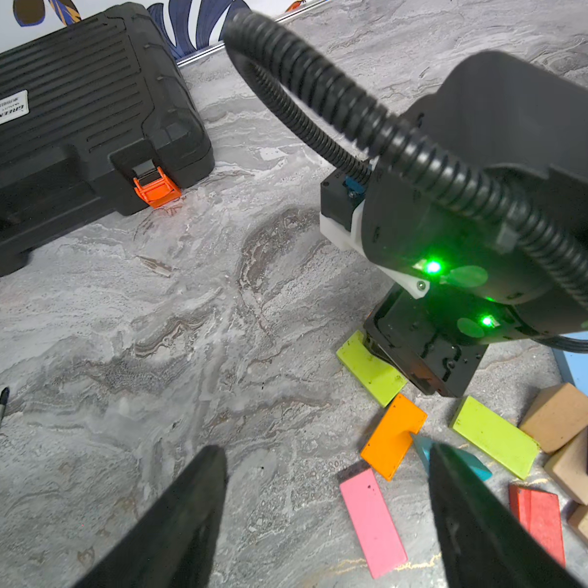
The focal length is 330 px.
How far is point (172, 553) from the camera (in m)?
0.066
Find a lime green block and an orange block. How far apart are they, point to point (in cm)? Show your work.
Lime green block: pixel (479, 425), depth ≈ 26.7 cm
Orange block: pixel (388, 446), depth ≈ 26.7 cm
Gap in the image plane ≈ 7.6 cm
Depth gap = 26.7 − 26.7 = 0.0 cm
Total distance = √(gap in the image plane² + depth gap²) = √(7.6² + 0.0²) = 7.6 cm
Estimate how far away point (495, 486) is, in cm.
26.2
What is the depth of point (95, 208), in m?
0.368
